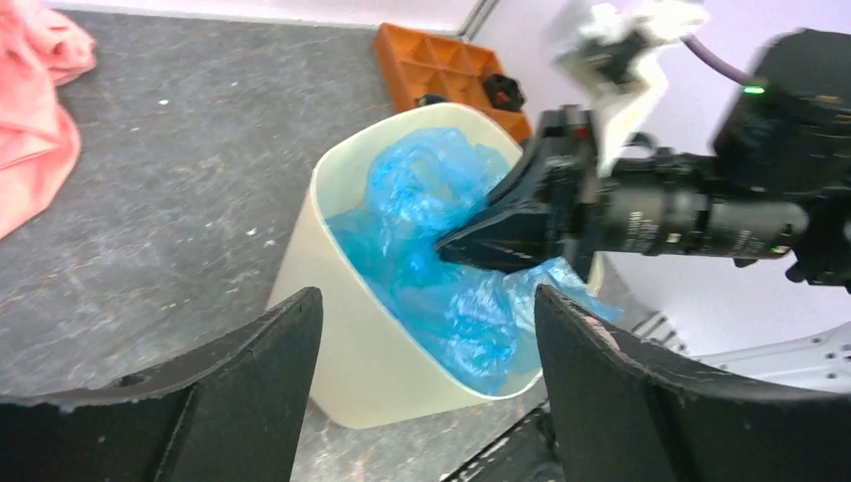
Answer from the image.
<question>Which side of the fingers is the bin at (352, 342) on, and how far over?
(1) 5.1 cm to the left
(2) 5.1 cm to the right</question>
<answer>1</answer>
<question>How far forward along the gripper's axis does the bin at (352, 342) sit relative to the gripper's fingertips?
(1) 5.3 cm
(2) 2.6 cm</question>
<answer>1</answer>
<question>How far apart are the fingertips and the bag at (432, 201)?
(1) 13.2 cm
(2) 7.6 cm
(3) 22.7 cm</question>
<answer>1</answer>
